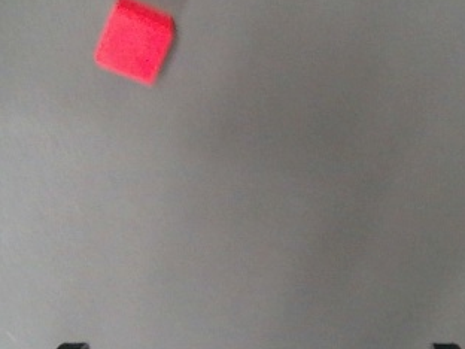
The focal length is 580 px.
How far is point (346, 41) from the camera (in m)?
0.39
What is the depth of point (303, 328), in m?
0.53
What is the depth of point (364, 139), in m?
0.43
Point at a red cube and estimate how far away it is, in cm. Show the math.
Location: (136, 39)
Endpoints: (105, 27), (166, 55)
Apparent span = sqrt((166 - 105)^2 + (55 - 27)^2) = 67 px
Real span ≈ 3.7 cm
Distance = focal length * real span / apparent span = 580 * 3.7 / 67 = 32.0 cm
